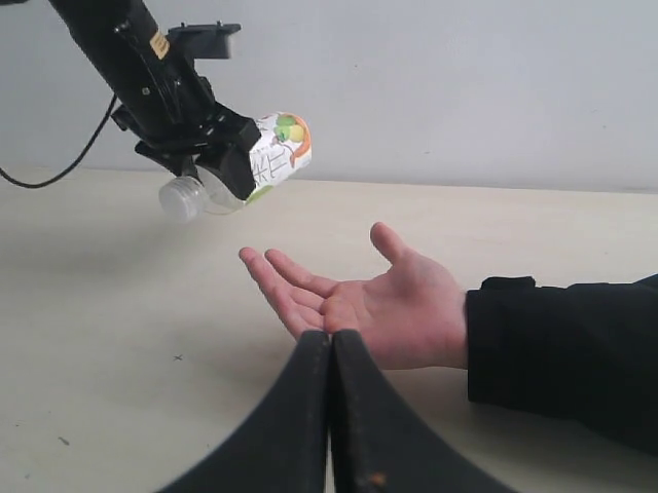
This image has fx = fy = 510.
* **lens-to-dark sleeve located at <555, 339> distance:** 11 inches.
* **lens-to-spot at <656, 238> distance:** 21 inches.
* **lens-to-spot at <559, 466> distance:** 13 inches.
* **lens-to-spot at <261, 172> distance:** 18 inches.
